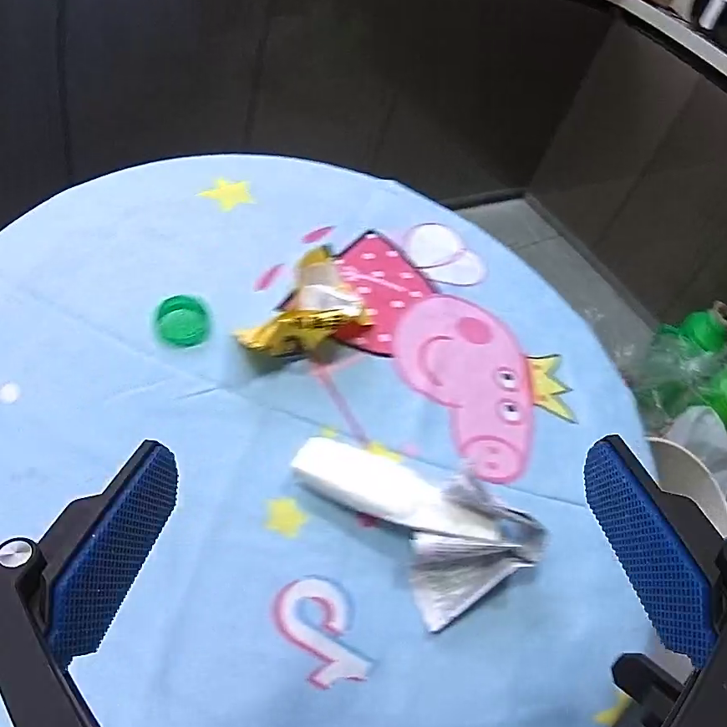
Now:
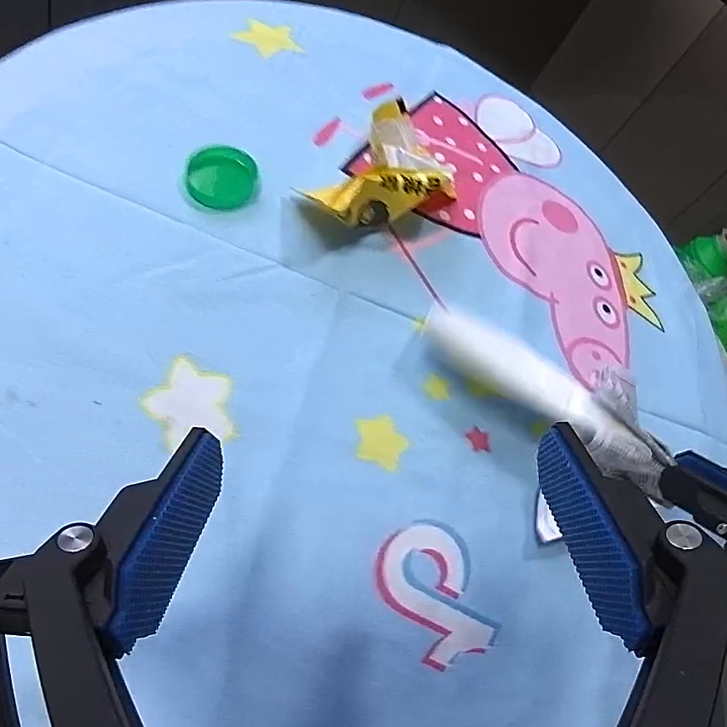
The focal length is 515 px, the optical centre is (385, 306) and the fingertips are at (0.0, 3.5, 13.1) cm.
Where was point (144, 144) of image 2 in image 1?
[126, 292]
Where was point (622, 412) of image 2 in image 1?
[476, 503]
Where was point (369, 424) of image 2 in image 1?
[278, 504]
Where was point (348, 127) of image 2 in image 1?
[287, 271]
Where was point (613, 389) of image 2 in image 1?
[462, 488]
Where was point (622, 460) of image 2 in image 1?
[475, 540]
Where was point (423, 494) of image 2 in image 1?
[317, 556]
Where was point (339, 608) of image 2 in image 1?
[243, 635]
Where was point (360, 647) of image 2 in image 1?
[257, 664]
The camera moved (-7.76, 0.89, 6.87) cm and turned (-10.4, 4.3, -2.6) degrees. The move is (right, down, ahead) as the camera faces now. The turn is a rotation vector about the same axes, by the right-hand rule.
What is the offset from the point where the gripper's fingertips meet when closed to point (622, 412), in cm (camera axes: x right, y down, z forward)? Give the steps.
Match in image 1: (476, 503)
Lens distortion: too large to triangulate
Depth ≈ 20.3 cm
Right of the camera ≈ 10.3 cm
Down from the camera ≈ 4.6 cm
Offset = (right, down, depth) − fingertips = (10.3, 4.6, 20.3) − (0.0, 3.5, 13.1) = (10.3, 1.1, 7.2) cm
Between the fingers? no
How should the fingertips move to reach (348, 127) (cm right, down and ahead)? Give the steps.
Match in image 1: (287, 271)
Lens distortion: small
With the camera's turn undone = (287, 271) rotated by (10.4, -4.3, 2.6) degrees = (246, 168)
Shift in x = 246 − 348 = -102 px
Pixels from centre = 246 − 385 = -139 px
Depth = (focal length × move right − pixels from centre × move ahead) / shift = (515 × (-7.76) − (-139) × 6.87) / (-102) = (-3996.4 − (-954.93)) / (-102) = -3041.47 / (-102) = 29.8 cm
Right of the camera ≈ -2.2 cm
Down from the camera ≈ -10.9 cm
Offset = (right, down, depth) − fingertips = (-2.2, -10.9, 29.8) − (0.0, 3.5, 13.1) = (-2.2, -14.4, 16.7) cm
Between the fingers? no
